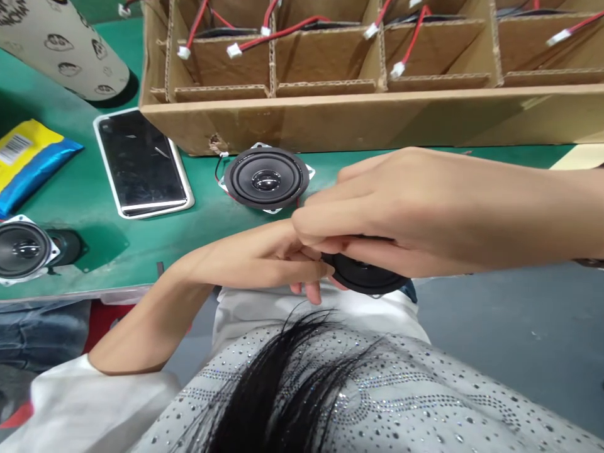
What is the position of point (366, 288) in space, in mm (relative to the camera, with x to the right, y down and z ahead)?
(48, 63, 158)

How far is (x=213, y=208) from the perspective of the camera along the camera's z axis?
0.19 meters

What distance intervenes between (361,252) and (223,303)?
0.972 feet

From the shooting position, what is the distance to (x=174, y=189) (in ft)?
0.58

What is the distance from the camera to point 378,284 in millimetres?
159

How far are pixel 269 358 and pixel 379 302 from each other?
185 mm

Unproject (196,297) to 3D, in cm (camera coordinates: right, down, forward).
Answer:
(-8.6, 7.8, 15.1)

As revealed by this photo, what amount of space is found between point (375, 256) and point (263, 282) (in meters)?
0.07

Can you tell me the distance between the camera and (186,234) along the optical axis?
0.612 ft

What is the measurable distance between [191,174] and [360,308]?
0.996 ft

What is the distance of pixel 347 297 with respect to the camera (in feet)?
0.93

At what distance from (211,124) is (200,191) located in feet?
0.27

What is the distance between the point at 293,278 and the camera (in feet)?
0.41

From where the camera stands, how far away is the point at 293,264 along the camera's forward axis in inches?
4.97

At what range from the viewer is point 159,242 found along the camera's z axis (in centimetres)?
18.3

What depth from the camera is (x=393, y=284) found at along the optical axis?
6.34 inches

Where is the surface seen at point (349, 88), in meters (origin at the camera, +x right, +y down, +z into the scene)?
(0.031, -0.122, 0.135)
